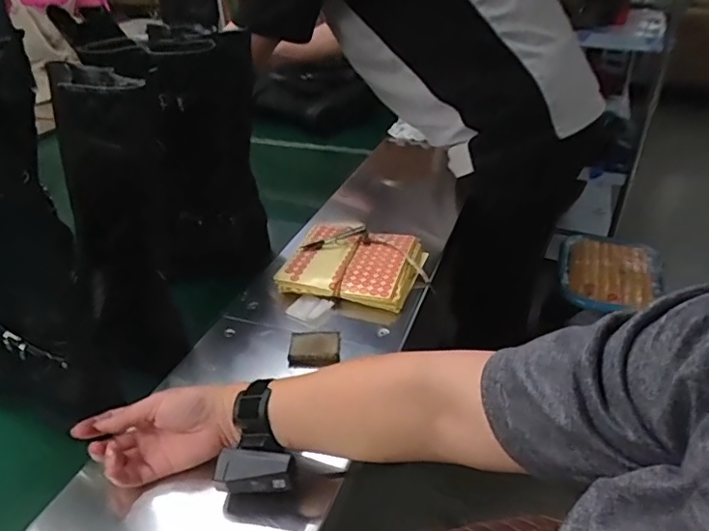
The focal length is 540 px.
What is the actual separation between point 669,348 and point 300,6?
0.799 metres

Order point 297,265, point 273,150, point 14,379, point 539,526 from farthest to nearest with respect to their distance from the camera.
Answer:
1. point 273,150
2. point 297,265
3. point 14,379
4. point 539,526

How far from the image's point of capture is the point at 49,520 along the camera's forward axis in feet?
2.391

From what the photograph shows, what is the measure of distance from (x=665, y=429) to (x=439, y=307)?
167.9 cm

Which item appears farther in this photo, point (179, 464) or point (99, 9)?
point (99, 9)

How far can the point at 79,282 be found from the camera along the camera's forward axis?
65.4 cm

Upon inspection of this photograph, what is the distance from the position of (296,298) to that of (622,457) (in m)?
0.520

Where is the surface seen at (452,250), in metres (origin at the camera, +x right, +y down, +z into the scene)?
(0.321, -0.049, 1.780)

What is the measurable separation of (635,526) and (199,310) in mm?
643

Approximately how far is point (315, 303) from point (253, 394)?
9.60 inches

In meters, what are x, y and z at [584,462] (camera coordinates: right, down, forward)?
(0.128, 0.110, 0.303)

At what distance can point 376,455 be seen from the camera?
0.457 metres

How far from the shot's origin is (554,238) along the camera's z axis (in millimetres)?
2159

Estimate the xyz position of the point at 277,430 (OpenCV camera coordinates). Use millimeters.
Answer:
(-69, 147, 486)

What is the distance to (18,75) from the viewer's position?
0.712 metres

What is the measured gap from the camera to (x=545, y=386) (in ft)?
1.059

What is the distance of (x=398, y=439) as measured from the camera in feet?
1.430

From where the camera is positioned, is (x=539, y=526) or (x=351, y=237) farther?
(x=351, y=237)

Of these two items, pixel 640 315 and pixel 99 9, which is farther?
pixel 99 9

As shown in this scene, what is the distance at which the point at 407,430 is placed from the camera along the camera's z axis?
1.397 ft

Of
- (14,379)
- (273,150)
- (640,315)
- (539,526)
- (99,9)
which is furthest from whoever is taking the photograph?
(273,150)

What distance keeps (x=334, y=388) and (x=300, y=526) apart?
5.98 inches

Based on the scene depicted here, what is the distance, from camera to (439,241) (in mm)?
1160
